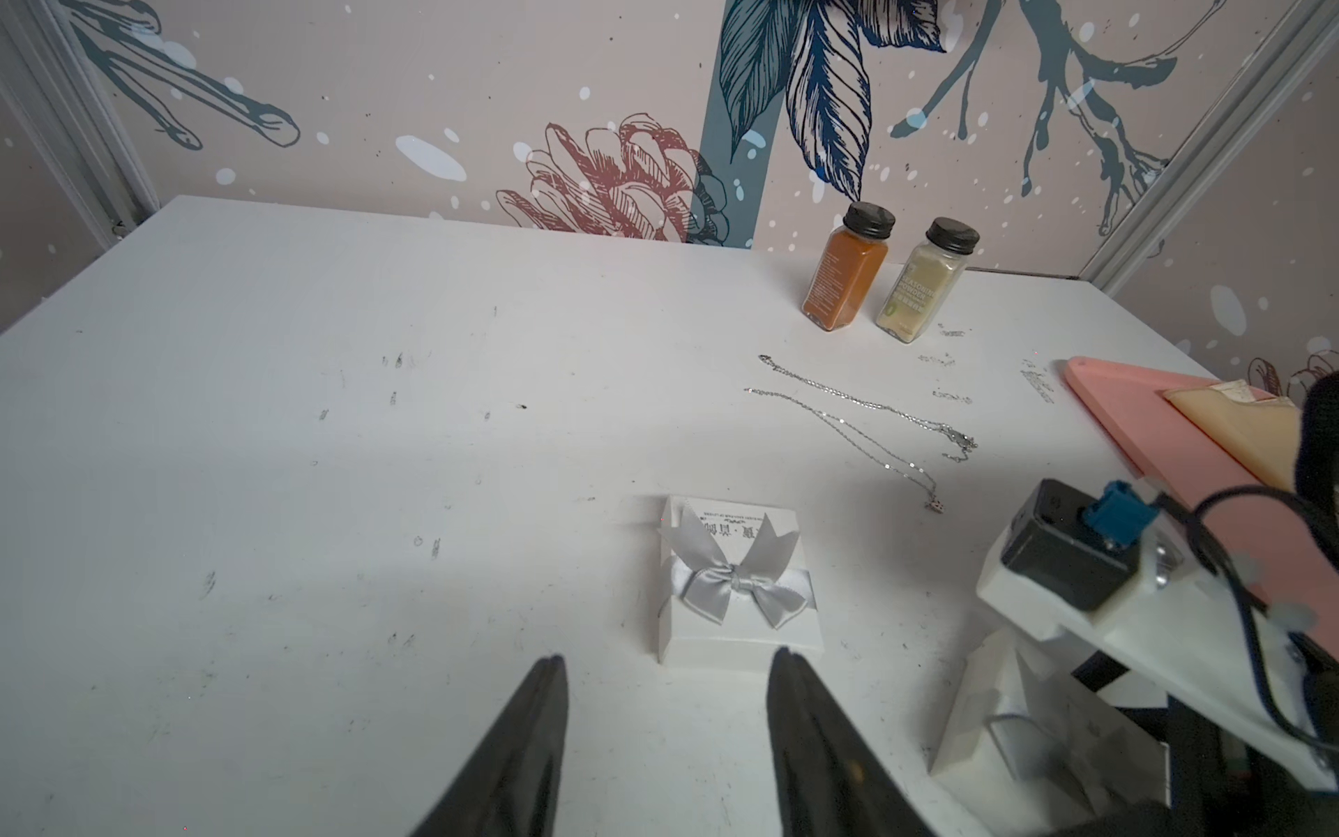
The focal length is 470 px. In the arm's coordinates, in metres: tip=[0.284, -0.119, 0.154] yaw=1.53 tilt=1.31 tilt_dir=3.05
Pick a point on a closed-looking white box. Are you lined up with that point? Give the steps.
Closed-looking white box: pixel (736, 586)
Spot straight below the gripper: (600, 819)
Offset right in the picture ≈ 0.054 m
Offset up in the picture ≈ 0.076 m
Picture right, in the arm's axes = (cos(yaw), sin(yaw)) = (cos(1.53), sin(1.53)) = (0.041, 0.999)
Picture up, in the arm's axes = (-sin(yaw), cos(yaw)) = (-0.999, 0.041)
Move = offset right × picture right + offset up × picture up = 0.054 × (0.041, 0.999) + 0.076 × (-0.999, 0.041) = (-0.074, 0.057) m
Target = tip + move = (0.284, -0.119) + (-0.074, 0.057) = (0.210, -0.062) m
Length of the move = √((-0.074)² + 0.057²) = 0.093 m
Lined up (within 0.02 m)? 0.093 ≥ 0.02, so no
